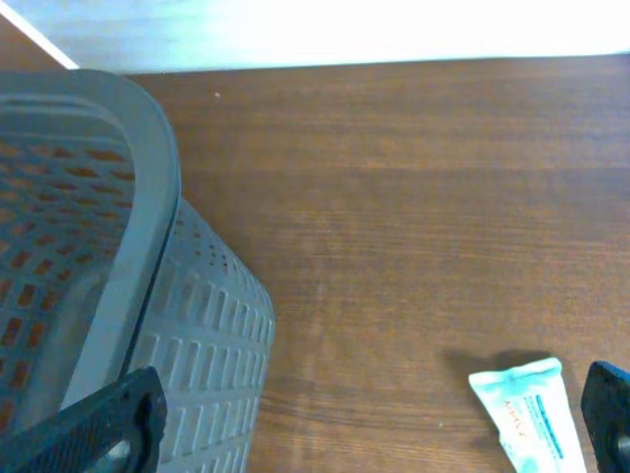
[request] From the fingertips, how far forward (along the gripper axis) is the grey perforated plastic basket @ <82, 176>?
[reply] 8.0 inches
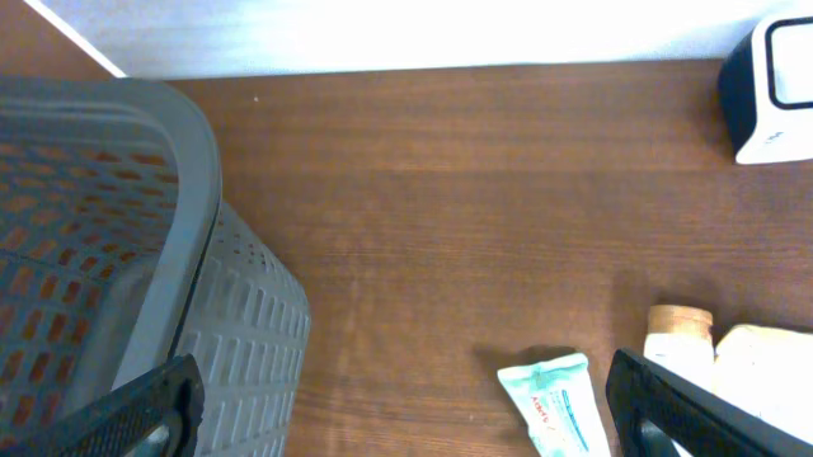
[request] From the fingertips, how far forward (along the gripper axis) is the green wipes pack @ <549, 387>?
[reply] 7.5 inches
